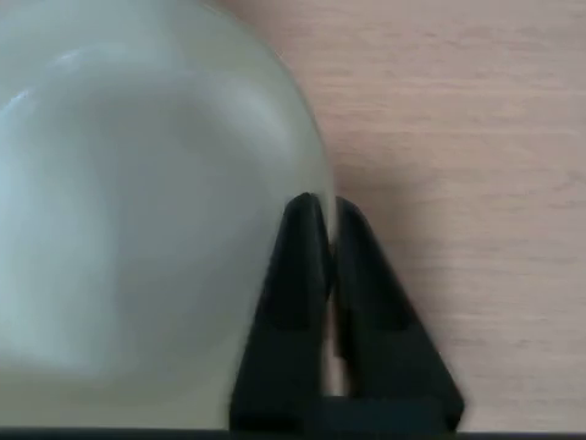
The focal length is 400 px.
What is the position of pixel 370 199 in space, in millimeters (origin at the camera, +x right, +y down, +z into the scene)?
(28, -7, 143)

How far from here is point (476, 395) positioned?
0.138 meters

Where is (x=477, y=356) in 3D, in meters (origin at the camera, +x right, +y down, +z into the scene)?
(0.065, 0.048, 0.138)

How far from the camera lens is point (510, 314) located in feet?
0.452

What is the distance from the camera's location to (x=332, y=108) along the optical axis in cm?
14.5

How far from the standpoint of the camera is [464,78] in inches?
5.64

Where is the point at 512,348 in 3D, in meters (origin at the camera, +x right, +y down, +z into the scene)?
(0.076, 0.045, 0.137)

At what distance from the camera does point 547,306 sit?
0.449ft

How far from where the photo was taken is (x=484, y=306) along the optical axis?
138mm

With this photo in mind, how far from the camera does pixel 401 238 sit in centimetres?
14.1

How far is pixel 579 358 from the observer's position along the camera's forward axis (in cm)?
13.5

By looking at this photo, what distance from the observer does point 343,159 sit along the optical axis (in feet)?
0.472
